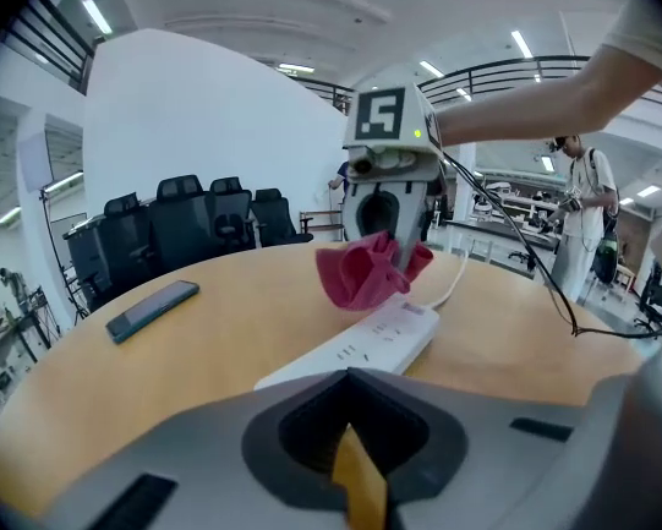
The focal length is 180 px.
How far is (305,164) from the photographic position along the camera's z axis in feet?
8.695

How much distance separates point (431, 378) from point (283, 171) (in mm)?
2908

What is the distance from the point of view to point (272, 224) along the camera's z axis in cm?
244.2

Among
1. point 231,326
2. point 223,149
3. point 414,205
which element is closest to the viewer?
point 414,205

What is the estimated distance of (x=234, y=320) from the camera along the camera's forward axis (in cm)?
23.0

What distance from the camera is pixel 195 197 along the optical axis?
129.4 centimetres

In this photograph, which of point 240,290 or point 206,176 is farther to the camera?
point 206,176

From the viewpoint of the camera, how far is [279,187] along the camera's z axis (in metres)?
2.574

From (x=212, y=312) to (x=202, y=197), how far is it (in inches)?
60.61

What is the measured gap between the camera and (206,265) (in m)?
0.441

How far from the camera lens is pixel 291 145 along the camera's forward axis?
2.464m

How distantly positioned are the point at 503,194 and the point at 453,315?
3711 mm

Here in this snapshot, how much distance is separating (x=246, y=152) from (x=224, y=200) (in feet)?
2.834

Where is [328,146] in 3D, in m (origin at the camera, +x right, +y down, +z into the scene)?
(-0.062, -1.909, 2.726)

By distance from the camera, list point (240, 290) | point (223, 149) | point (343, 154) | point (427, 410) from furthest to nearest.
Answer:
point (343, 154) > point (223, 149) > point (240, 290) > point (427, 410)

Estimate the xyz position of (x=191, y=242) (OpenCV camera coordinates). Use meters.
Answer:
(-1.120, -0.191, 1.314)

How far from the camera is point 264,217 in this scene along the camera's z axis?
2399mm

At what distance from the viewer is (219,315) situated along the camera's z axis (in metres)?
0.240

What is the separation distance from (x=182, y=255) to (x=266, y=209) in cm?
133.8

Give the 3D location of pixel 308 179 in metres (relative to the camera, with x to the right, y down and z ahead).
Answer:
(-0.349, -1.325, 2.744)

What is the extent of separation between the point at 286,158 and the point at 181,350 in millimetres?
2886

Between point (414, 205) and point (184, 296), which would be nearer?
point (414, 205)

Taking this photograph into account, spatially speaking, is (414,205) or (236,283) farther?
(236,283)
